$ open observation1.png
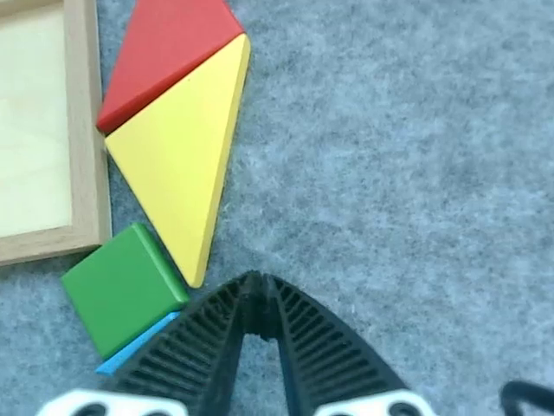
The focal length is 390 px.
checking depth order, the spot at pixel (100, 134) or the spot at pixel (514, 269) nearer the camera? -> The spot at pixel (514, 269)
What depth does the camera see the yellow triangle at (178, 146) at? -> Around 14.3 centimeters
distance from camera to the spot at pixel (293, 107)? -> Around 15.0 centimeters
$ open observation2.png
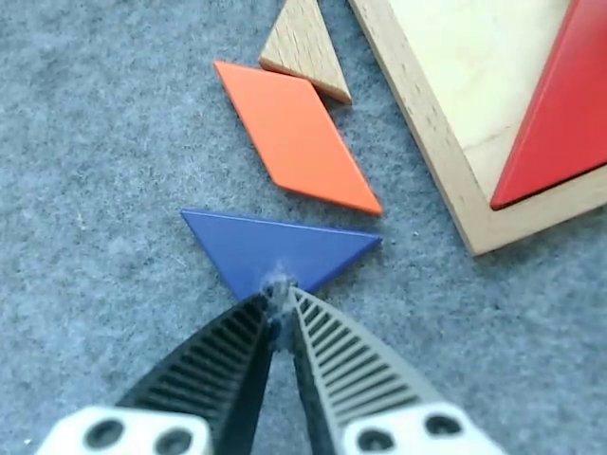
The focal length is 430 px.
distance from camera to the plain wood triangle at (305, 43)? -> Around 13.8 centimeters
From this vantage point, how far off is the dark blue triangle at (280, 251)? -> Around 13.3 centimeters
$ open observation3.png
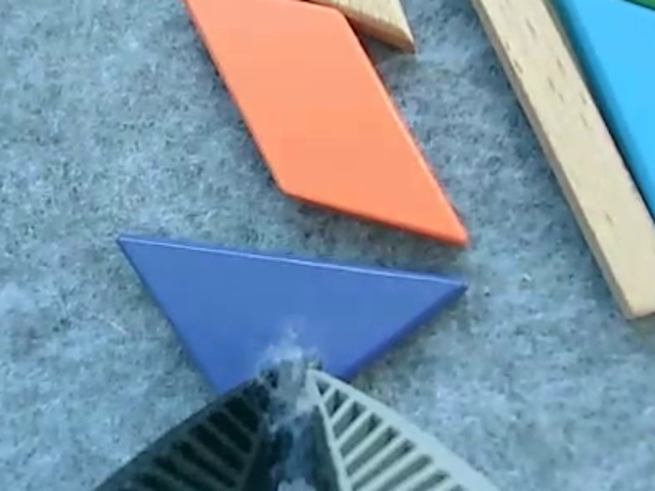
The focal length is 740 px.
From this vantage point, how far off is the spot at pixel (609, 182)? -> Around 12.5 centimeters
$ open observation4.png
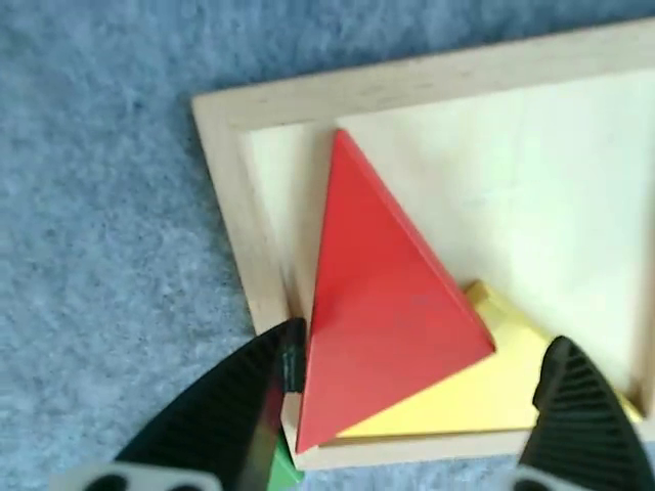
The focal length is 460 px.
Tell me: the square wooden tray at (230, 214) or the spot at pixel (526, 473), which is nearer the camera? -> The spot at pixel (526, 473)
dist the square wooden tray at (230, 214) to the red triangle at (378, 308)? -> Around 4.4 centimeters
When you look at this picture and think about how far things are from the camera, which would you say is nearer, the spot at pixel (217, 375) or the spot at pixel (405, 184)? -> The spot at pixel (217, 375)
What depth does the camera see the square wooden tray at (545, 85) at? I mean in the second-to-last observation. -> Around 12.9 centimeters
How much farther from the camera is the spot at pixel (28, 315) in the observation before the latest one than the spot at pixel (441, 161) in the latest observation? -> 3.8 centimeters
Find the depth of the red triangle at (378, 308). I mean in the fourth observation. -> Around 11.6 centimeters
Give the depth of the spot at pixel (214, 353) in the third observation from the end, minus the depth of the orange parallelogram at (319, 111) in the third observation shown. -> -4.0 centimeters
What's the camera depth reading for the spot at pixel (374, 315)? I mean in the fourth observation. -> Around 11.7 centimeters
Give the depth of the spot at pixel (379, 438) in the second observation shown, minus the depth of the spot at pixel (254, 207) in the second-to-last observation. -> -7.5 centimeters
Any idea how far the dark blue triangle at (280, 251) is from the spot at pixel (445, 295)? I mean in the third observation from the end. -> Around 5.2 centimeters
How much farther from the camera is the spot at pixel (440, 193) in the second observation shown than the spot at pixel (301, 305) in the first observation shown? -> 2.7 centimeters
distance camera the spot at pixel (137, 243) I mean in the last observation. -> Around 13.0 centimeters
